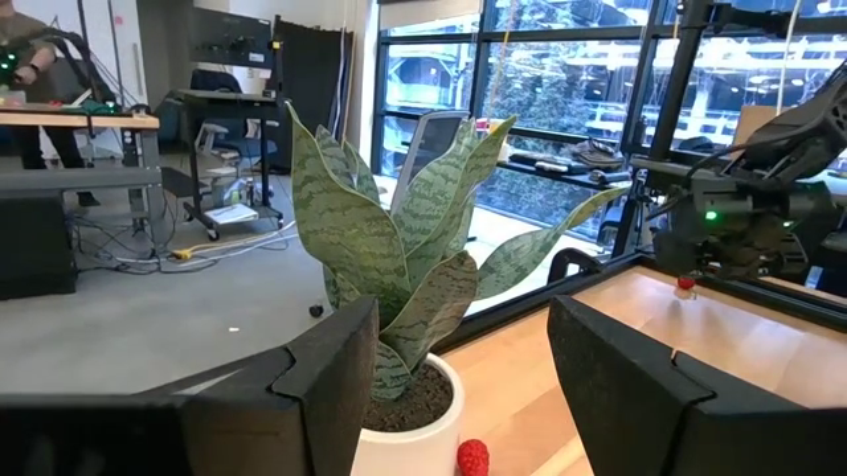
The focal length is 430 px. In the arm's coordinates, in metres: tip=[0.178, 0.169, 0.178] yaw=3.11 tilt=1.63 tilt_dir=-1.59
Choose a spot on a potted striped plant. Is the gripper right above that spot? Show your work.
Potted striped plant: pixel (391, 251)
Going straight down, the gripper lands: below the picture
Offset right in the picture ≈ -0.026 m
Offset up in the picture ≈ 0.091 m
Picture right, in the arm's axes = (cos(yaw), sin(yaw)) = (cos(3.11), sin(3.11)) = (-1.000, 0.032)
Picture up, in the arm's axes = (-sin(yaw), cos(yaw)) = (-0.032, -1.000)
Move = offset right * picture right + offset up * picture up = -0.026 * (-1.000, 0.032) + 0.091 * (-0.032, -1.000) = (0.023, -0.092) m
New position = tip + move = (0.178, 0.169) + (0.023, -0.092) = (0.201, 0.077) m
Distance to move = sqrt(0.023^2 + (-0.092)^2) = 0.095 m
Lined up (within 0.02 m)? 0.095 >= 0.02, so no
